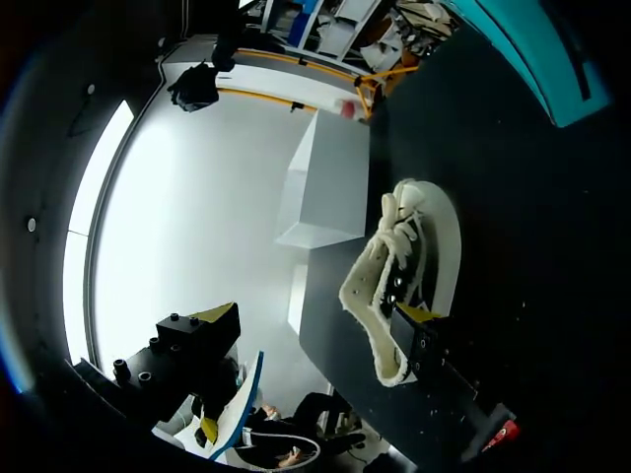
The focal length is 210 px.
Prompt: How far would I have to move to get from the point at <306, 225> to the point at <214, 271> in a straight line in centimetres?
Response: 130.5 centimetres

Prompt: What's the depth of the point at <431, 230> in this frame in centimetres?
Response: 19.9 centimetres

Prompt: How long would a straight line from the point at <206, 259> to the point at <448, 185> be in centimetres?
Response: 157.6 centimetres

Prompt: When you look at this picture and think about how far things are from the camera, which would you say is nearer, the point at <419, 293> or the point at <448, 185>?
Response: the point at <419, 293>

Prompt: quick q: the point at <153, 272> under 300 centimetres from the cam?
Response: yes

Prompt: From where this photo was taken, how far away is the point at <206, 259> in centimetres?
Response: 141.5 centimetres

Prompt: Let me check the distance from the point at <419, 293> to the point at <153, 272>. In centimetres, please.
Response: 177.6 centimetres

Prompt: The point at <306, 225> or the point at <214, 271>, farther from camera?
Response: the point at <214, 271>

